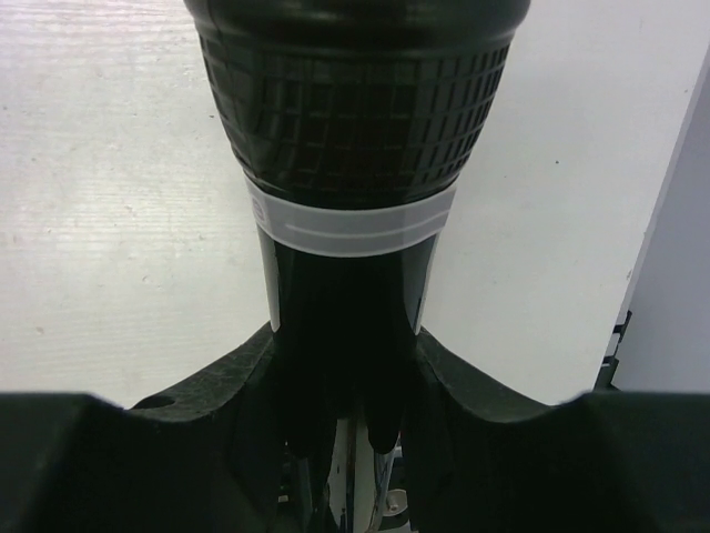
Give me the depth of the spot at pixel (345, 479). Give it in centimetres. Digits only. 11.6
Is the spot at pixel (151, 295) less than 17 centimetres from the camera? No
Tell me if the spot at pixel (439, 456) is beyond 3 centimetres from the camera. Yes
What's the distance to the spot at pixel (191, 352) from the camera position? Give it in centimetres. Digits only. 25.8
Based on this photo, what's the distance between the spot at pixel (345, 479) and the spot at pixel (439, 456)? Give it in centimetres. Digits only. 5.5
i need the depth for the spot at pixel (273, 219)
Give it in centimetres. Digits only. 7.9
